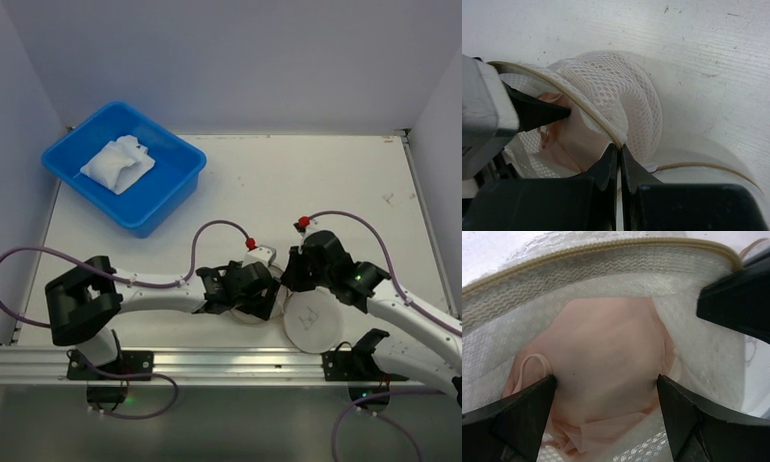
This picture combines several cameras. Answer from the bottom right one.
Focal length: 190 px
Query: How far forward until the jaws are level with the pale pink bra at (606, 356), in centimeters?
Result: 0.9
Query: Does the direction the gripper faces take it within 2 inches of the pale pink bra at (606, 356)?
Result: yes
